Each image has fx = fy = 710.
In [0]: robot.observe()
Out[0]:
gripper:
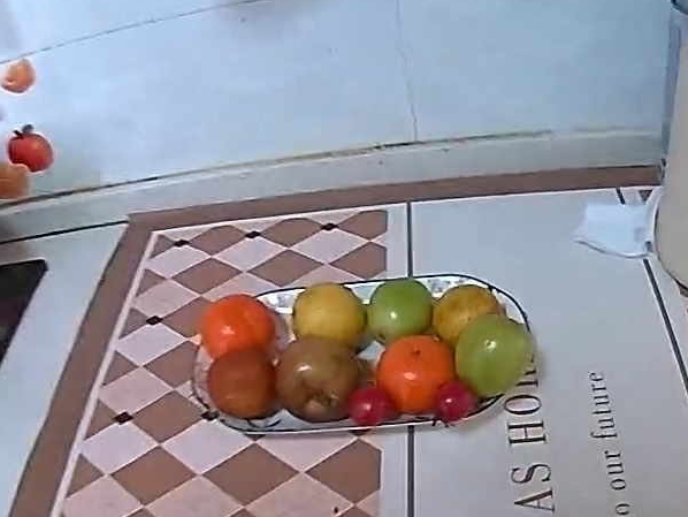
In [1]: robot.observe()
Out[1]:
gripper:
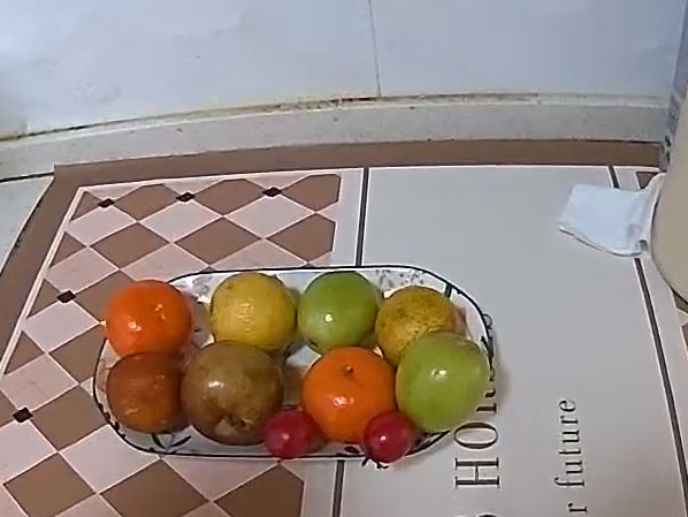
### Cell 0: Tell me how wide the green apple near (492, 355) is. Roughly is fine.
6 centimetres.

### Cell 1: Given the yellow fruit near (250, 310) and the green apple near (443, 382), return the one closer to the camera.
The green apple.

